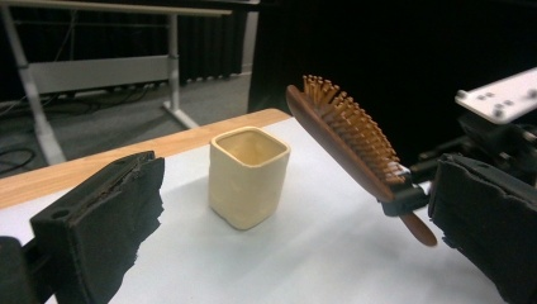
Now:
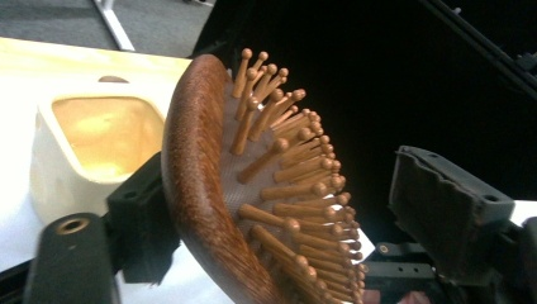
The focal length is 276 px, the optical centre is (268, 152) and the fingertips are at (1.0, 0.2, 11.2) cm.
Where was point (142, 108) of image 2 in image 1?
[252, 136]
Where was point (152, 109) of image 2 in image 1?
[258, 134]
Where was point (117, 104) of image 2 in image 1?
[240, 137]
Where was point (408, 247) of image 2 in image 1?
[438, 148]
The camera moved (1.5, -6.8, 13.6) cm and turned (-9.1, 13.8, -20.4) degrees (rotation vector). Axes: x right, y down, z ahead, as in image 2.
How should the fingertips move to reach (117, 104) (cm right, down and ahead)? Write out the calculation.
In image 1: (240, 137)
Lens distortion: small
With the camera's turn undone = (240, 137) rotated by (9.1, -13.8, 20.4) degrees = (185, 69)
Shift in x = 185 - 117 = 68 px
Pixels from centre = 185 - 268 = -83 px
Depth = (focal length · move right - pixels from centre · move ahead) / shift = (276 · 1.5 - (-83) · 13.6) / 68 = (414 - (-1128.8)) / 68 = 1542.8 / 68 = 22.7 cm
Right of the camera ≈ -12.6 cm
Down from the camera ≈ -4.0 cm
From the fingertips = (right, down, depth) - fingertips = (-12.6, -4.0, 22.7) - (1.0, 0.2, 11.2) = (-13.6, -4.2, 11.5) cm
Is that point where the fingertips would close? no
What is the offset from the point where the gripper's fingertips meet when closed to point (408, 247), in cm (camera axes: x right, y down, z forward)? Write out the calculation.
In image 1: (438, 148)
Lens distortion: small
With the camera's turn undone = (438, 148) rotated by (9.1, -13.8, 20.4) degrees = (357, 150)
Shift in y = 150 - 247 = -97 px
Pixels from centre = 150 - 152 = -2 px
Depth = (focal length · move down - pixels from centre · move ahead) / shift = (276 · (-6.8) - (-2) · 13.6) / (-97) = (-1876.8 - (-27.2)) / (-97) = -1849.6 / (-97) = 19.1 cm
Right of the camera ≈ 9.8 cm
Down from the camera ≈ 6.7 cm
From the fingertips = (right, down, depth) - fingertips = (9.8, 6.7, 19.1) - (1.0, 0.2, 11.2) = (8.8, 6.5, 7.9) cm
Is that point where the fingertips would close? no
